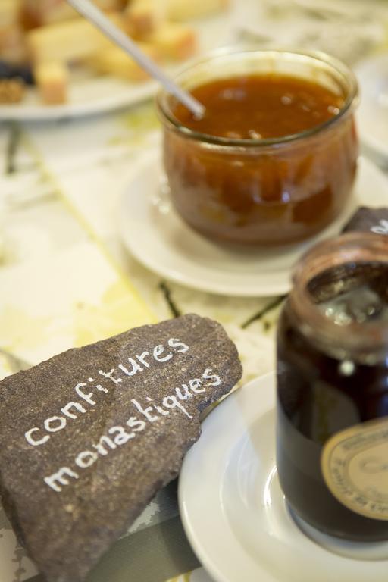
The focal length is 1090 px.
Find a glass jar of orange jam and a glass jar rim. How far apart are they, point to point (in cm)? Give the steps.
Glass jar of orange jam: at (262, 145), depth ~ 48.5 cm
Glass jar rim: at (272, 140), depth ~ 48.4 cm
Difference in the image plane ~ 0.5 cm
Depth difference = 48.5 - 48.4 = 0.1 cm
Distance = sqrt(difference in the image plane**2 + depth difference**2) = sqrt(0.5**2 + 0.1**2) = 0.5 cm
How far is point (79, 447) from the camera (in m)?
0.420
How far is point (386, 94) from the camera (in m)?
0.620
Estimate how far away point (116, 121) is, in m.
0.655
